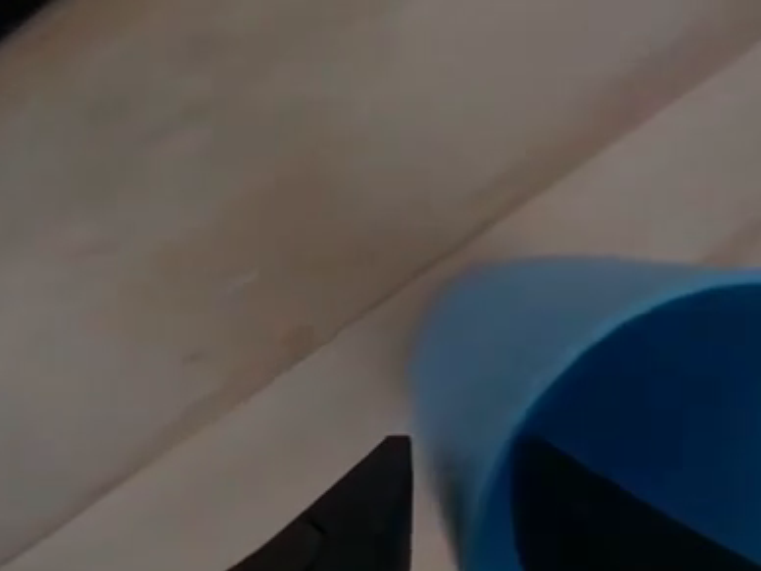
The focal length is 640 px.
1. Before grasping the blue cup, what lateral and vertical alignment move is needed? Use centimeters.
Right by 5.6 cm, up by 0.6 cm
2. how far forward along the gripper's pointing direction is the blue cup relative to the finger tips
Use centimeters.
2.4 cm
